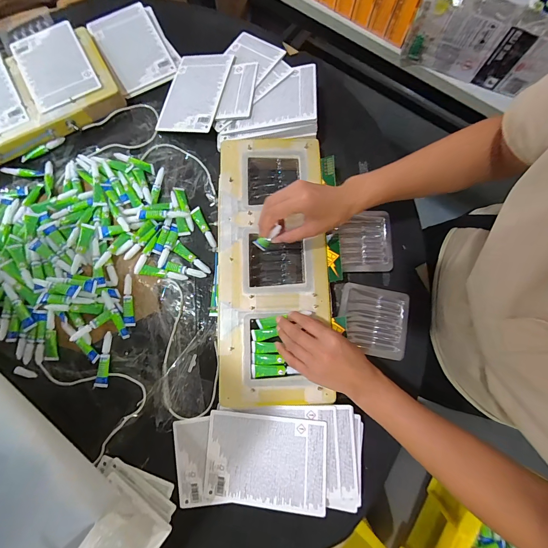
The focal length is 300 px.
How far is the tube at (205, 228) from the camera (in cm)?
51.1
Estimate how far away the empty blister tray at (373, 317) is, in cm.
46.8
